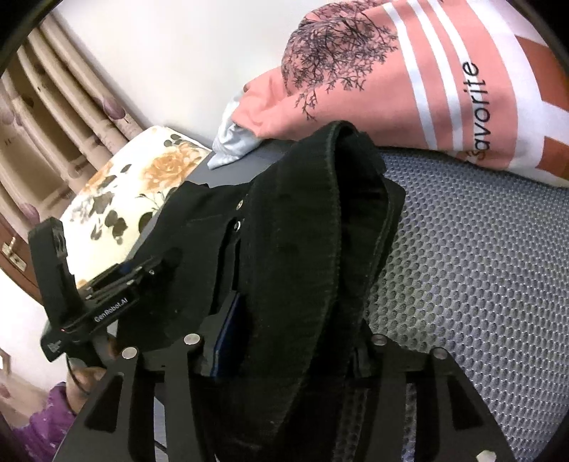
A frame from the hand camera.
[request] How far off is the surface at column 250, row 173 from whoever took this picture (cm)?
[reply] Depth: 29.1 cm.
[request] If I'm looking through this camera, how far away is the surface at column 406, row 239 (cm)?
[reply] It's about 12.6 cm away.
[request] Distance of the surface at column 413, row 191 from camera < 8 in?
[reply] Yes
